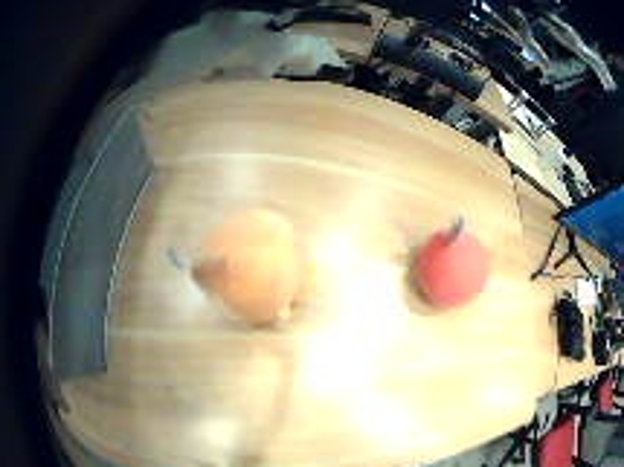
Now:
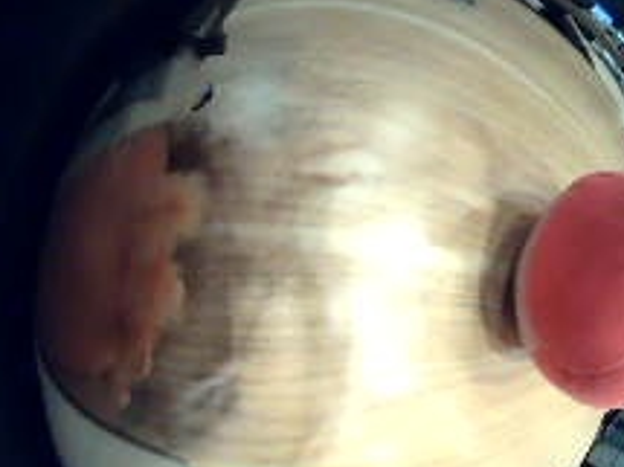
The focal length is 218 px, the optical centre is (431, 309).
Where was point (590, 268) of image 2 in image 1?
[425, 258]
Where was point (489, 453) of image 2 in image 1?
[427, 352]
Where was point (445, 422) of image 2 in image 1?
[400, 324]
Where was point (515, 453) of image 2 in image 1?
[446, 361]
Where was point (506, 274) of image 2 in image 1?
[416, 272]
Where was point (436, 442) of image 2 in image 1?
[398, 334]
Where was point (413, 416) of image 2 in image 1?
[387, 318]
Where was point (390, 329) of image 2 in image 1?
[378, 286]
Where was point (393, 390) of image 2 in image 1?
[380, 306]
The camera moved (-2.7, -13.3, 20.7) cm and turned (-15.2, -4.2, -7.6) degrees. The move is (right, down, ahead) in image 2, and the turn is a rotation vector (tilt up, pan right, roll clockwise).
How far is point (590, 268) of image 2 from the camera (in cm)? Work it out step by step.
Same point in image 1: (425, 258)
Lens distortion: too large to triangulate
Depth by eye ≈ 6.4 cm
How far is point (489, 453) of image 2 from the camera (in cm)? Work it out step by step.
Same point in image 1: (427, 352)
Lens distortion: too large to triangulate
Depth by eye ≈ 14.5 cm
